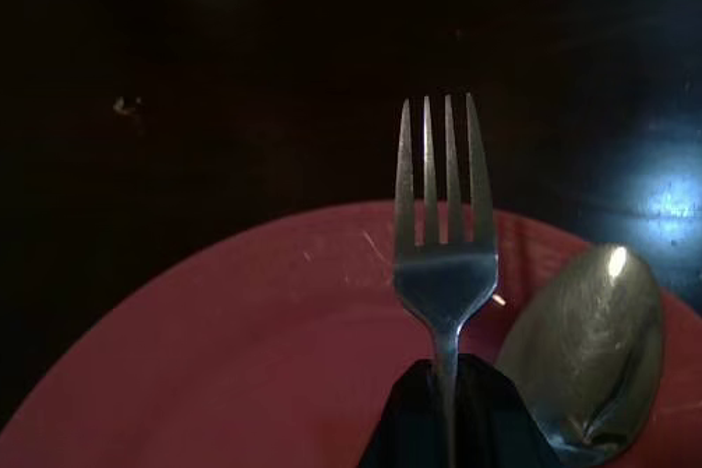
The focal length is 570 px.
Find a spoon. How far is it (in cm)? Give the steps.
Pixel: (588, 349)
Opposite edges: (548, 281), (646, 424)
Apparent span = sqrt((646 - 548)**2 + (424 - 281)**2) = 173 px
Actual span ~ 3.9 cm
Distance from the camera = focal length * actual span / apparent span = 570 * 3.9 / 173 = 12.8 cm
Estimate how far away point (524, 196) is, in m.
0.193
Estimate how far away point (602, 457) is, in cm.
12.3
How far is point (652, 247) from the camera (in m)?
0.177
